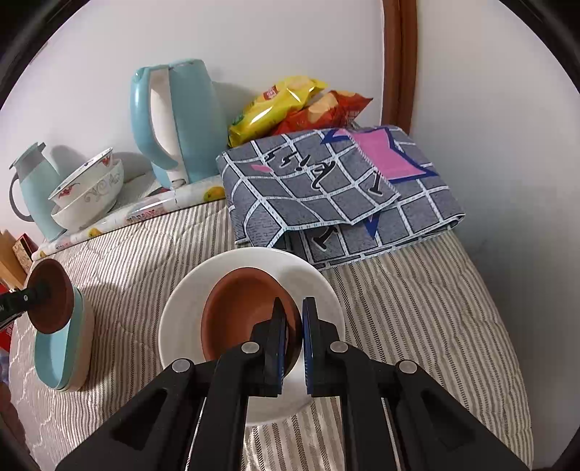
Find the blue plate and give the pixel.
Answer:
[58, 354]

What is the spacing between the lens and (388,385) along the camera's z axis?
61mm

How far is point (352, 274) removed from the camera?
21.2 cm

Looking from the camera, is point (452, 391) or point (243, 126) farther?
point (243, 126)

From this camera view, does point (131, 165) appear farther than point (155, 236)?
Yes

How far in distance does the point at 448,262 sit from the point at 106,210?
552mm

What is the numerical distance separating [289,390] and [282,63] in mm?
495

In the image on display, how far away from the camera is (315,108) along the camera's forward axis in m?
0.26

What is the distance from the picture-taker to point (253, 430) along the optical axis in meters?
0.13

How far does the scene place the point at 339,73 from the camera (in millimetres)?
360

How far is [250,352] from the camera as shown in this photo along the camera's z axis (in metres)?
0.07

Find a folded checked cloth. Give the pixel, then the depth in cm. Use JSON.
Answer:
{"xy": [340, 191], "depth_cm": 24.0}

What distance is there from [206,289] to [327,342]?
0.360 feet

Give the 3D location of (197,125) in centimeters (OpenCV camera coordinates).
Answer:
(-14.0, -17.6, 26.9)

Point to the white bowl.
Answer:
[249,264]

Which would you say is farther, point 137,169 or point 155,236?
point 137,169

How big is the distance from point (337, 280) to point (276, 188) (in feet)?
0.35

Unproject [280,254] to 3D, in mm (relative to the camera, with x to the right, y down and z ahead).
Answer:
(-10, 5, 161)

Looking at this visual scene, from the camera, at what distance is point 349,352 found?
0.07m

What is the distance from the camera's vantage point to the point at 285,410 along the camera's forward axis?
0.10 meters
